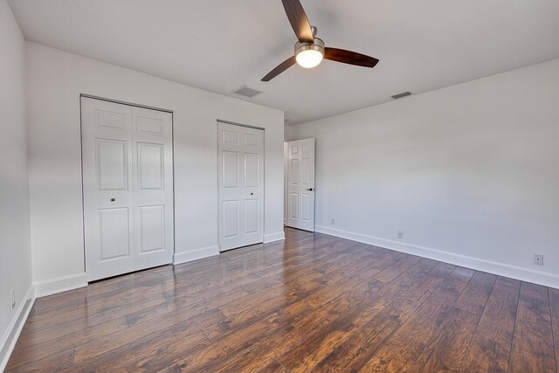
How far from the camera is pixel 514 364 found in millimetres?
1537

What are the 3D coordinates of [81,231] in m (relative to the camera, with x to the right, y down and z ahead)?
(-2.20, 0.50, 2.56)

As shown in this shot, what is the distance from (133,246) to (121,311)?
0.99 metres

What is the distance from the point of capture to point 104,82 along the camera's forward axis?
265 centimetres

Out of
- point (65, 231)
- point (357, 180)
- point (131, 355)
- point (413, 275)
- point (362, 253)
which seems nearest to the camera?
point (131, 355)

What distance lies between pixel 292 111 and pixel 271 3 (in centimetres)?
275

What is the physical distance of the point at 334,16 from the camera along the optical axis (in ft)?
6.16

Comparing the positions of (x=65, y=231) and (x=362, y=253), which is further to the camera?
(x=362, y=253)

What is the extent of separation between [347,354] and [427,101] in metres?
3.58

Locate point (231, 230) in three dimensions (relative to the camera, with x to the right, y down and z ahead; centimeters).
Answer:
(-82, 74, 391)

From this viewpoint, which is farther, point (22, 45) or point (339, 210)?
point (339, 210)

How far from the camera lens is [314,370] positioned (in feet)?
4.84

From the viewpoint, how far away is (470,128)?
314 cm

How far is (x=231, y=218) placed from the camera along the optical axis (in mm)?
3902

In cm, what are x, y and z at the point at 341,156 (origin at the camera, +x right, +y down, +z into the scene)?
(125, -61, 470)

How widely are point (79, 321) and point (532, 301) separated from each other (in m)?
4.25

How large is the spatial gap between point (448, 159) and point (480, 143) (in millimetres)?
397

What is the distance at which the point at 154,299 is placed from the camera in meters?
2.32

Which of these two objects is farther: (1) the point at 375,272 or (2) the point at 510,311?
(1) the point at 375,272

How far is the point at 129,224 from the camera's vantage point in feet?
9.50

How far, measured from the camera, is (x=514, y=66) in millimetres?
2717

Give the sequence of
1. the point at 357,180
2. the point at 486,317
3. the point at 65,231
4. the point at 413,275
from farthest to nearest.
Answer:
1. the point at 357,180
2. the point at 413,275
3. the point at 65,231
4. the point at 486,317

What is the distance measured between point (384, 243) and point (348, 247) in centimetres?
65
